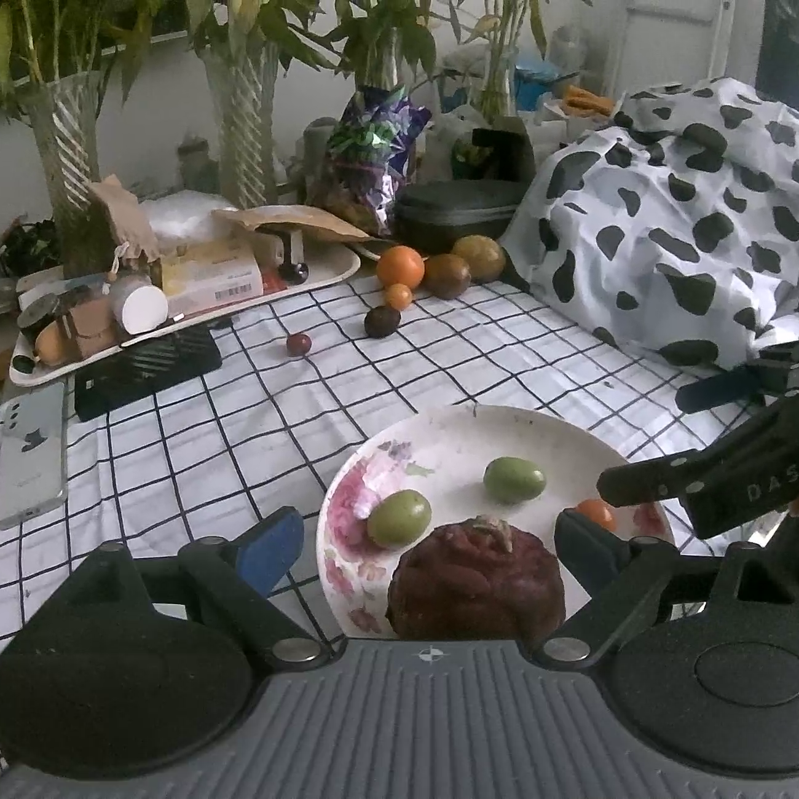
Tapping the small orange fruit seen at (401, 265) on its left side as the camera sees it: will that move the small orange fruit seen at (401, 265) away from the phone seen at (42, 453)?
yes
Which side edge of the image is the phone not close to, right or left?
right
